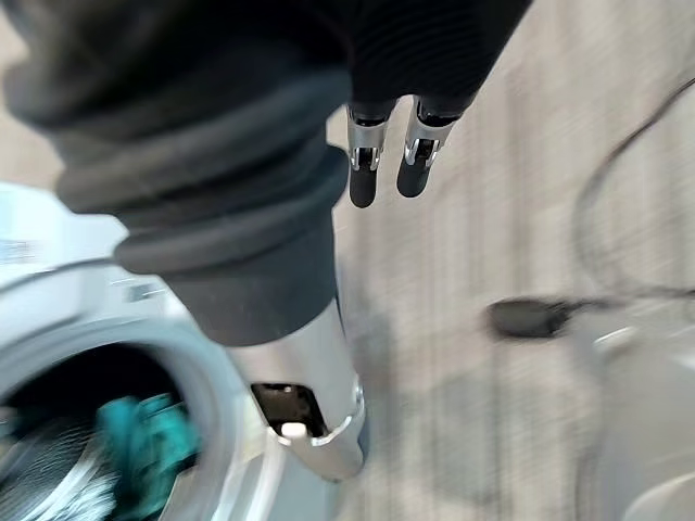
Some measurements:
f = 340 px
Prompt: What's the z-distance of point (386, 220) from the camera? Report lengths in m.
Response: Looks like 0.675 m.

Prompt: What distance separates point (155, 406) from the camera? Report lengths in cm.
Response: The camera is 46.3 cm from point (155, 406).

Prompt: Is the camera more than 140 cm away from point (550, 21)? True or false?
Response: false

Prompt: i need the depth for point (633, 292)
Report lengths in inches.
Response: I'd estimate 19.7 in.

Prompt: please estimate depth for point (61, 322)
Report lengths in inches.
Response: About 12.4 in from the camera.

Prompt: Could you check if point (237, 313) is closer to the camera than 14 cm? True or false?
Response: true

